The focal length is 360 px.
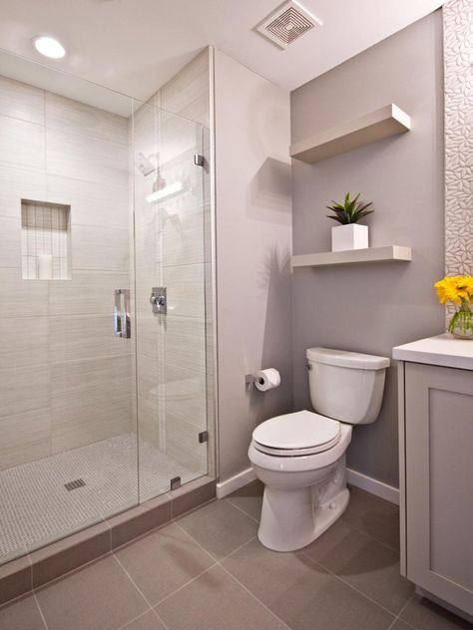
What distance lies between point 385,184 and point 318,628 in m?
1.90

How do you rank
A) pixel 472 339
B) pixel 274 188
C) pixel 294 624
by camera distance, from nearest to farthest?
pixel 294 624, pixel 472 339, pixel 274 188

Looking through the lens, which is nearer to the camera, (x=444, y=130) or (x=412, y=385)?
(x=412, y=385)

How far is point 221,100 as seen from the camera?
1921mm

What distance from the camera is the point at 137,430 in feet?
6.23

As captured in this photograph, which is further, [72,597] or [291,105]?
[291,105]

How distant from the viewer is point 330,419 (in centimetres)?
181

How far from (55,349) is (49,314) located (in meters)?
0.18

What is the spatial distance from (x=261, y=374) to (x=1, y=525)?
54.3 inches

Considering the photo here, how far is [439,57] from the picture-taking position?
1.64 m

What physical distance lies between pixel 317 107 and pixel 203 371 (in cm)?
171

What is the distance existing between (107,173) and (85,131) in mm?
218

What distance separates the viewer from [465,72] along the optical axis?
156 cm

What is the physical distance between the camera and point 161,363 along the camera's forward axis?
77.0 inches

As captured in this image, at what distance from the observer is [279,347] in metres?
2.27

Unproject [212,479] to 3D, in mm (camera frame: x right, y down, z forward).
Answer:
(-131, 886, 1910)

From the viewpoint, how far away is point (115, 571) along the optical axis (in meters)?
1.42

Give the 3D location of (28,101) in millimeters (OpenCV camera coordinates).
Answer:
(-985, -1013, 1686)

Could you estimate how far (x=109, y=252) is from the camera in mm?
1799

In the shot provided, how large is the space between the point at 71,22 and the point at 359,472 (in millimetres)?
2720

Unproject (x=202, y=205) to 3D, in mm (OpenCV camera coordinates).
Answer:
(-189, -600, 1955)

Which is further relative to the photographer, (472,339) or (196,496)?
(196,496)

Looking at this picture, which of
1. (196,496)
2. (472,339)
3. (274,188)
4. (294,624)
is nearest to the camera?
(294,624)
